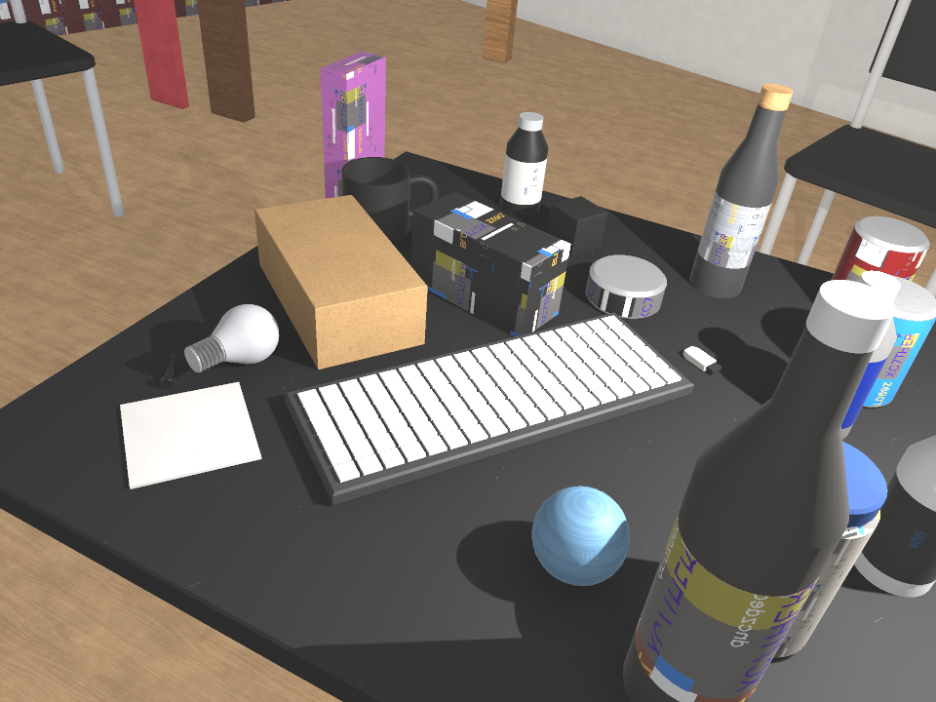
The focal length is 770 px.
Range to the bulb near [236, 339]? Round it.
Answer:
Roughly 0.69 m.
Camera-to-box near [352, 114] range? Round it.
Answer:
Roughly 0.93 m.
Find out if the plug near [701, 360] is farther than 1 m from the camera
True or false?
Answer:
False.
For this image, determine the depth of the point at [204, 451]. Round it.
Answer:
Roughly 0.63 m.
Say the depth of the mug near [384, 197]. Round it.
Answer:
Roughly 0.89 m.
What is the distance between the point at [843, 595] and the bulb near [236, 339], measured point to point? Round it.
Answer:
Roughly 0.53 m.
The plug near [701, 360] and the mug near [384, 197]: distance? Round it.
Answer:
Roughly 0.39 m.
